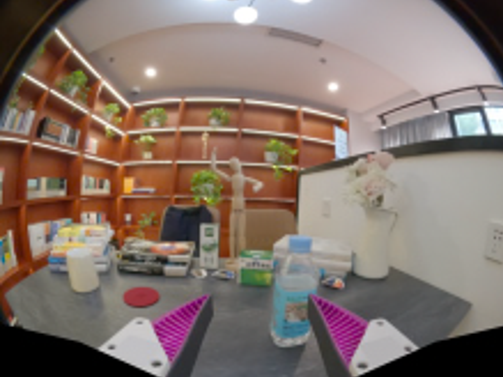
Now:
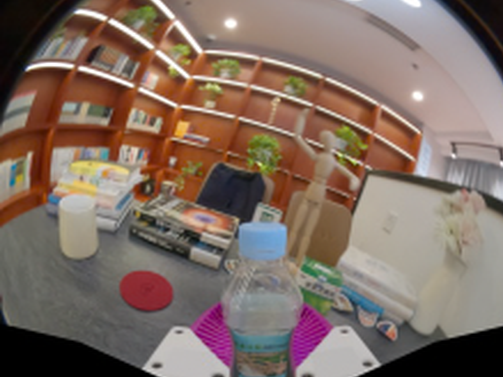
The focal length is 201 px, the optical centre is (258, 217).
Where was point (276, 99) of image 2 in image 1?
[205, 134]
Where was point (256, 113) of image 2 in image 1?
[190, 153]
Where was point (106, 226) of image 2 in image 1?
[100, 269]
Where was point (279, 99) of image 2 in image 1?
[207, 134]
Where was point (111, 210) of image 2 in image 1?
[100, 257]
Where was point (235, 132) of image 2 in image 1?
[176, 175]
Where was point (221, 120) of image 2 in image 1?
[161, 168]
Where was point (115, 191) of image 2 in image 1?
[99, 243]
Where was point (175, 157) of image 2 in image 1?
[130, 213]
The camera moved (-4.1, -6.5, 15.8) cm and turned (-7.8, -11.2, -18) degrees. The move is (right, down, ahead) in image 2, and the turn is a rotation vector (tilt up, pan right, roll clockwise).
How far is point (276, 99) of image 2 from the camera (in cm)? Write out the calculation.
Match in image 1: (205, 134)
Lens distortion: too large to triangulate
Depth by eye ≈ 200.8 cm
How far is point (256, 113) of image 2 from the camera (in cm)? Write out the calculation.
Match in image 1: (190, 153)
Lens distortion: too large to triangulate
Depth by eye ≈ 216.6 cm
